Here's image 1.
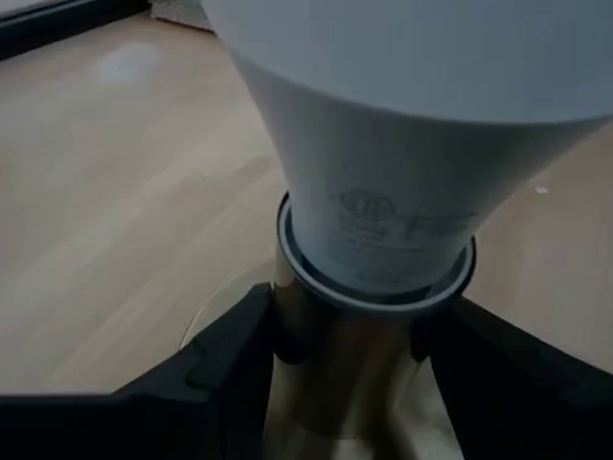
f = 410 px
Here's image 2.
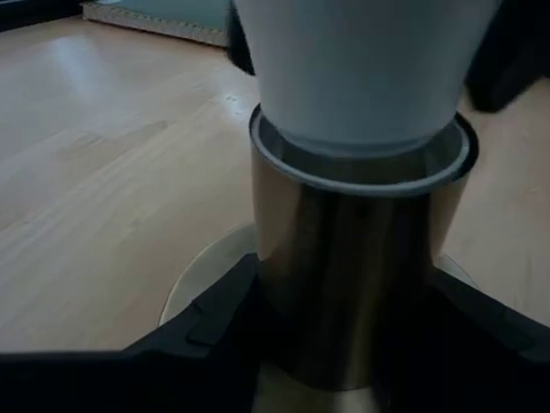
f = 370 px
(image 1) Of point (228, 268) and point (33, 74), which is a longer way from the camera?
Point (33, 74)
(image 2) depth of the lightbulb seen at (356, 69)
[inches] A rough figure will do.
2 inches
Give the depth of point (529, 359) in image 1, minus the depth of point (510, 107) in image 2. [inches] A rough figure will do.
-7 inches
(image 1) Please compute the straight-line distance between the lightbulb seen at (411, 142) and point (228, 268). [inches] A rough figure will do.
5 inches
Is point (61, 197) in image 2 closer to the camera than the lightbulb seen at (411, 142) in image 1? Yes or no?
No
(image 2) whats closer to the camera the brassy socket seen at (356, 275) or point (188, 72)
The brassy socket seen at (356, 275)
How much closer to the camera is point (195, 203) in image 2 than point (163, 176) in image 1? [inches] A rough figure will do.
2 inches
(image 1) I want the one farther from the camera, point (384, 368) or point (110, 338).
Point (110, 338)
